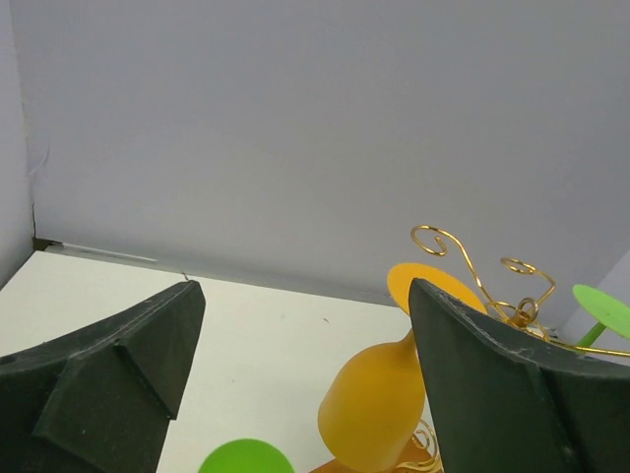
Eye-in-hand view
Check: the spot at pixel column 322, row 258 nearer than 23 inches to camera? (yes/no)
no
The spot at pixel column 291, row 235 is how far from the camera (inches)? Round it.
roughly 29 inches
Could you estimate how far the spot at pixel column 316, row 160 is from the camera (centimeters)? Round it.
roughly 66 centimeters
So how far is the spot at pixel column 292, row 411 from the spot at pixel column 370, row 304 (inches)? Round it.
roughly 12 inches
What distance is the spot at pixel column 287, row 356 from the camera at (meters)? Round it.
roughly 0.63 meters
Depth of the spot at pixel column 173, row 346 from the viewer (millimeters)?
roughly 115 millimeters
